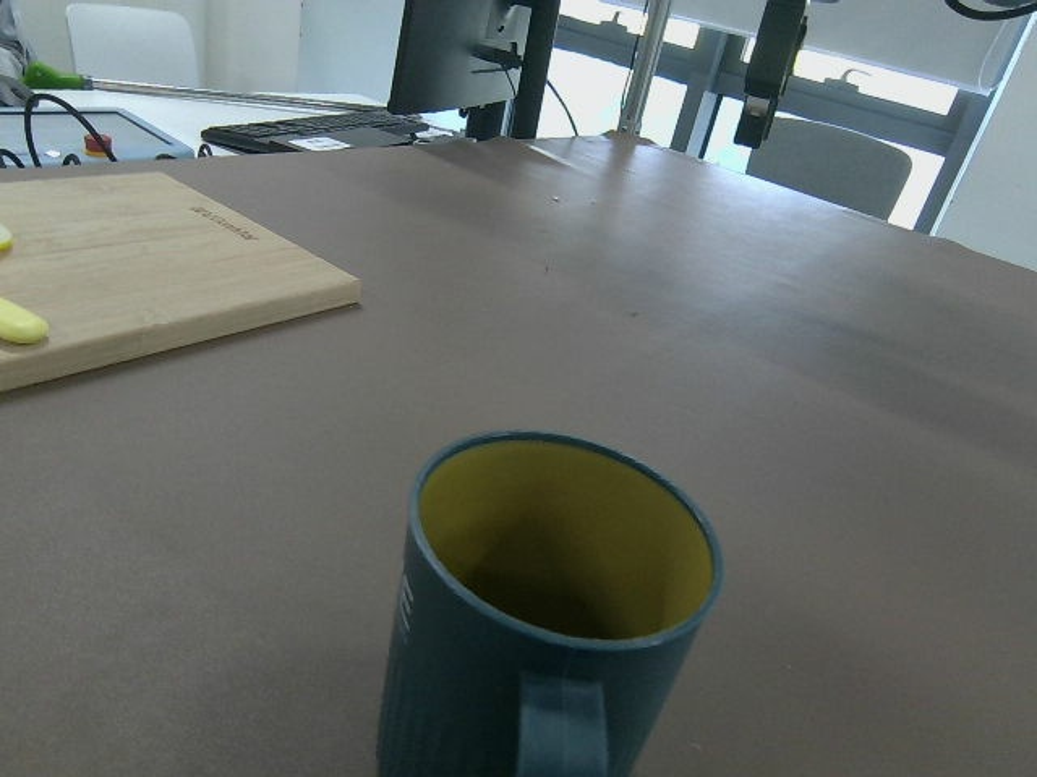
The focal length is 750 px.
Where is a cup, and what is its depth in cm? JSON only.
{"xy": [559, 586], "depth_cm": 24.1}
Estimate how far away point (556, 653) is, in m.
0.156
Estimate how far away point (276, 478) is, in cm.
33.4
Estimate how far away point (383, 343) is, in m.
0.467
